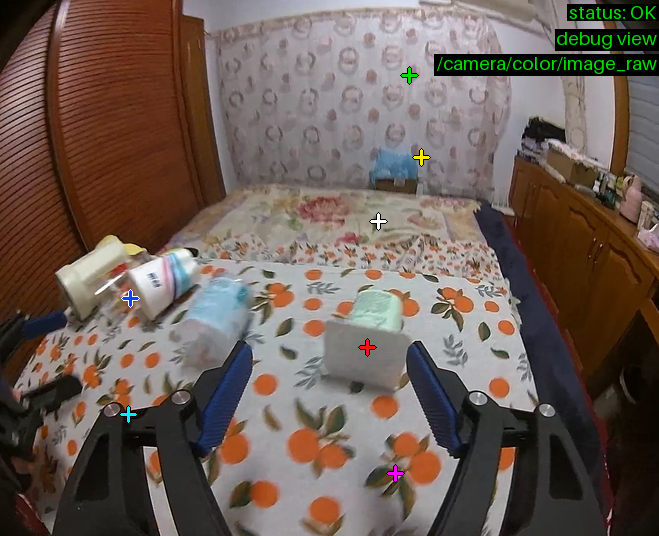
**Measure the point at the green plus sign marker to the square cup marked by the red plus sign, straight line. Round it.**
Best guess: 1.99 meters.

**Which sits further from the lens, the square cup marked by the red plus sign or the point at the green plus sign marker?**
The point at the green plus sign marker is deeper.

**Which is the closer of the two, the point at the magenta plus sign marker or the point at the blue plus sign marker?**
The point at the magenta plus sign marker is in front.

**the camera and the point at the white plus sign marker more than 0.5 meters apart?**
yes

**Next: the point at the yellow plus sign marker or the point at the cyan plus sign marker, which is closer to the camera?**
the point at the cyan plus sign marker

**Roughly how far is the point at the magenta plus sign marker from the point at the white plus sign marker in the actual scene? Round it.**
Approximately 0.98 meters.

